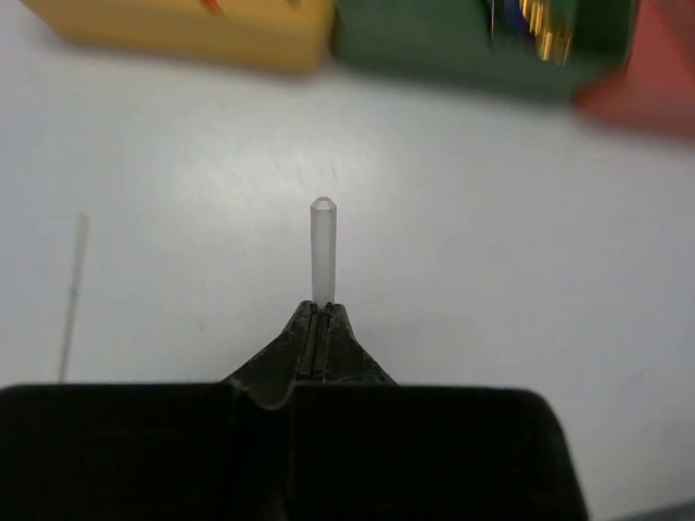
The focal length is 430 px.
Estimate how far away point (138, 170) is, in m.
0.271
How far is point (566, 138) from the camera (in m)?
0.295
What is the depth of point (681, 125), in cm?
30.0
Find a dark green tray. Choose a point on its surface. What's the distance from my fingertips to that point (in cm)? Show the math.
Where the fingertips would meet: pixel (324, 312), depth ≈ 14.9 cm
Dark green tray: pixel (418, 48), depth ≈ 26.8 cm
Forward = object depth − fingertip depth = 26.8 − 14.9 = 11.9 cm
Right of the fingertips ≈ 5.5 cm
Down from the fingertips ≈ -15.3 cm
Straight-line distance = √(forward² + right² + down²) = √(11.9² + 5.5² + (-15.3)²) = 20.1 cm
